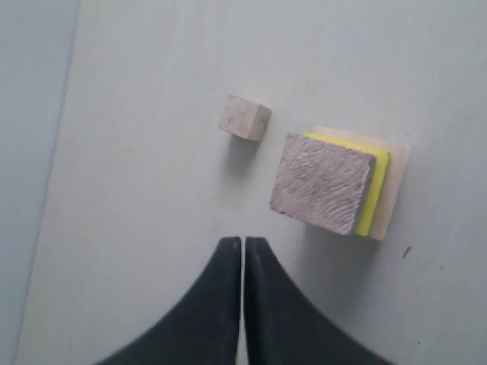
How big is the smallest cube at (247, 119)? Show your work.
True size ≈ 5.2 cm
Opposite edges: (224, 111), (266, 126)
Size in the image = sqrt((266 - 224)^2 + (126 - 111)^2) = 45 px
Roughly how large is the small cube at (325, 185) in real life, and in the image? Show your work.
True size ≈ 5.0 cm
Opposite edges: (278, 172), (364, 196)
Size in the image = sqrt((364 - 278)^2 + (196 - 172)^2) = 89 px
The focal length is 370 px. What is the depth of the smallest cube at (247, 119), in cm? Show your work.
Distance = focal length * true size / size in the image = 370 * 5.2 / 45 = 42.8 cm
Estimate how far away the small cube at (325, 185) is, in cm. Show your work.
Distance = focal length * true size / size in the image = 370 * 5.0 / 89 = 20.8 cm
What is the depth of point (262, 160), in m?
0.427
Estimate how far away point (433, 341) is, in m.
0.360
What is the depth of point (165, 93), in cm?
47.7
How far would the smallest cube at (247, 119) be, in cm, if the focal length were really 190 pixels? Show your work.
Distance = focal length * true size / size in the image = 190 * 5.2 / 45 = 22.0 cm
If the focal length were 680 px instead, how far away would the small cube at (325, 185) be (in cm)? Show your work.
Distance = focal length * true size / size in the image = 680 * 5.0 / 89 = 38.2 cm
